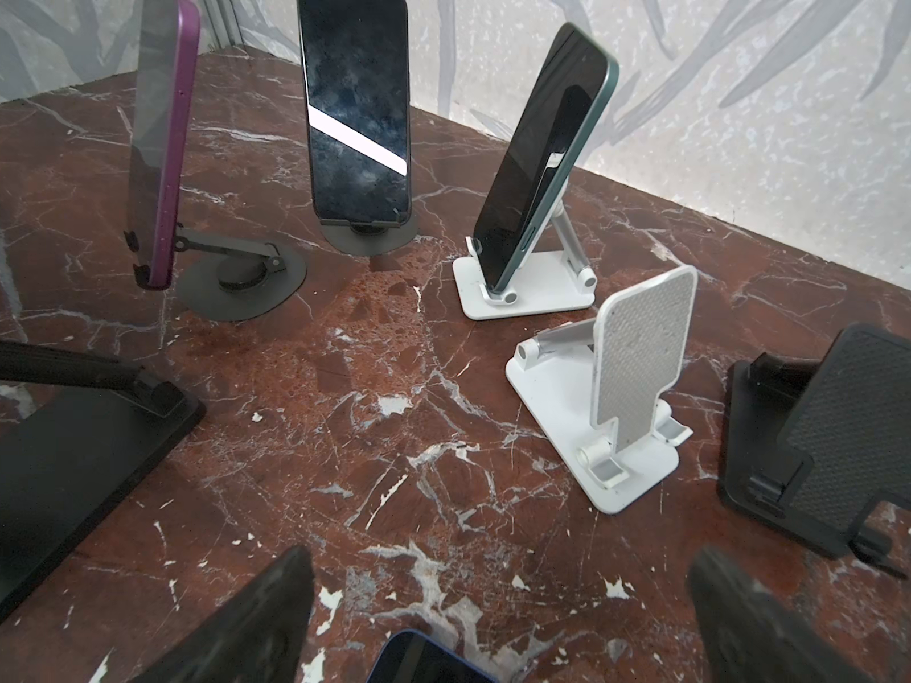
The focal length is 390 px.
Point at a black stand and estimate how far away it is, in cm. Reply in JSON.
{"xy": [246, 276], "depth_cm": 28.6}
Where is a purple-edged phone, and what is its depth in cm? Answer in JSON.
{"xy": [167, 36], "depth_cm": 18.1}
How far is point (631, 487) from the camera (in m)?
0.220
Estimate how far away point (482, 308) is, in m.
0.293
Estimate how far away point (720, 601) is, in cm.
8.3
